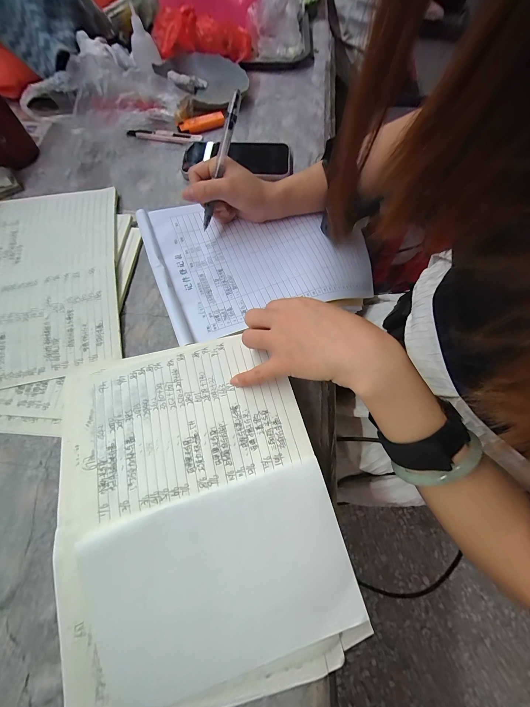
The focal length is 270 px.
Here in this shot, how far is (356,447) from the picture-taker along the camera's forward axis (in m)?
0.356

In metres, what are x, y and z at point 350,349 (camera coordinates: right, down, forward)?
(0.059, -0.003, 0.184)

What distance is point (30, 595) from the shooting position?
22.5cm

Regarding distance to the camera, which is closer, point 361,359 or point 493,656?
point 361,359

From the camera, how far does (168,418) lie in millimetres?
246

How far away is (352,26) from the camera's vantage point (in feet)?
2.750

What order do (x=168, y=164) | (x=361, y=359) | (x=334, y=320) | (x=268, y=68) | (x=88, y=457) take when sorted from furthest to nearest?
(x=268, y=68)
(x=168, y=164)
(x=88, y=457)
(x=334, y=320)
(x=361, y=359)

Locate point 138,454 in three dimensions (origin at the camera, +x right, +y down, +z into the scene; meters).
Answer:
(-0.110, 0.088, 0.233)

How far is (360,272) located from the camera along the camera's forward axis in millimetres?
381

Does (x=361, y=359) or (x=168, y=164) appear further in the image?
(x=168, y=164)

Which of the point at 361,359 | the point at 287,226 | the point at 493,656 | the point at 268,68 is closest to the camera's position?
the point at 361,359

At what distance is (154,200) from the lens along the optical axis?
39.9 centimetres

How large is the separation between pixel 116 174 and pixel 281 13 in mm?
424

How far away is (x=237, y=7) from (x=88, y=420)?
737 millimetres

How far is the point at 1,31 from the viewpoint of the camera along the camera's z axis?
0.411 metres

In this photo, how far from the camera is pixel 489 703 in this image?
0.783m

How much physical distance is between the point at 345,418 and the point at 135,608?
29.3 centimetres

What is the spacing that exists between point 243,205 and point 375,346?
246 millimetres

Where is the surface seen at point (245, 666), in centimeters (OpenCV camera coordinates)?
(-1.5, 23.5, 20.1)

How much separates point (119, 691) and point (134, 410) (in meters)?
0.203

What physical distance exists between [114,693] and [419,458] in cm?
28.1

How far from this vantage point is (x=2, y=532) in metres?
0.244

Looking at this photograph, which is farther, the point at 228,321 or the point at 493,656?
the point at 493,656
